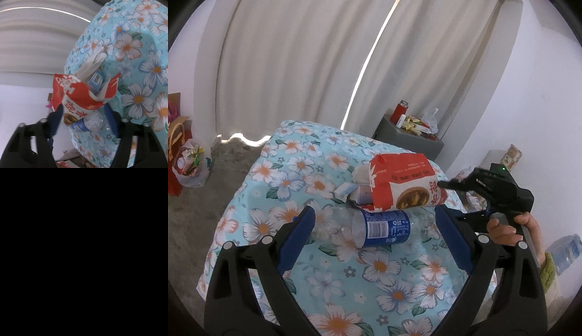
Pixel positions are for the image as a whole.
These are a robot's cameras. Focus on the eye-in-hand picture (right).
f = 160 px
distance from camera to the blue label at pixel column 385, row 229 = 21 cm
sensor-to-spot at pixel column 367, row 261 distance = 22 cm
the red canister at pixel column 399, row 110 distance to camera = 116 cm
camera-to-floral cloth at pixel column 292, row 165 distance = 31 cm
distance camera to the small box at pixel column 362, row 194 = 25 cm
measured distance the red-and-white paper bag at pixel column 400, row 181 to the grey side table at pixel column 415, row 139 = 98 cm
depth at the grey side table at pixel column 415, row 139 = 116 cm
